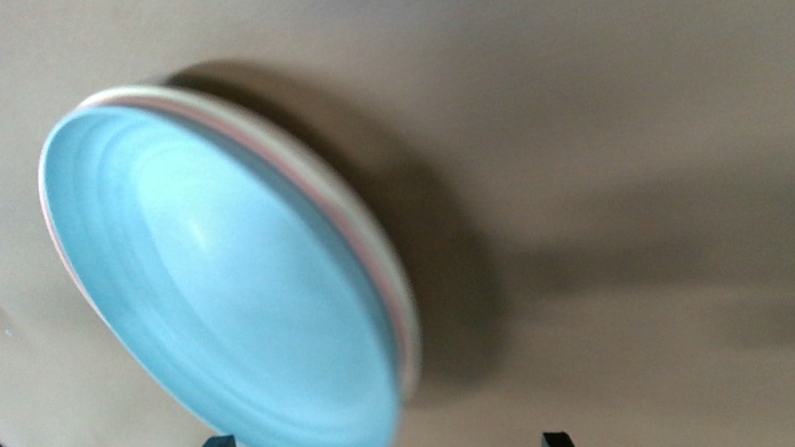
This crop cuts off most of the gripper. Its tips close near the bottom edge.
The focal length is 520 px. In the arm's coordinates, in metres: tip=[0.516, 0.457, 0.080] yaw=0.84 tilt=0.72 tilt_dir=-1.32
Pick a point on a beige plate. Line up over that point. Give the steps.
Beige plate: pixel (411, 338)
Spot straight below the gripper: (479, 286)
Offset right in the picture: about -0.020 m
Offset up in the picture: about -0.018 m
Picture right, in the arm's axes = (cos(yaw), sin(yaw)) = (cos(0.84), sin(0.84)) = (0.667, 0.745)
Picture up, in the arm's axes = (-sin(yaw), cos(yaw)) = (-0.745, 0.667)
Move = offset right * picture right + offset up * picture up = -0.020 * (0.667, 0.745) + (-0.018) * (-0.745, 0.667) = (0.000, -0.027) m
New position = tip + move = (0.516, 0.457) + (0.000, -0.027) = (0.516, 0.430) m
Distance to move = sqrt(0.000^2 + (-0.027)^2) = 0.027 m
Lined up to begin with (within 0.02 m)? 0.027 >= 0.02, so no
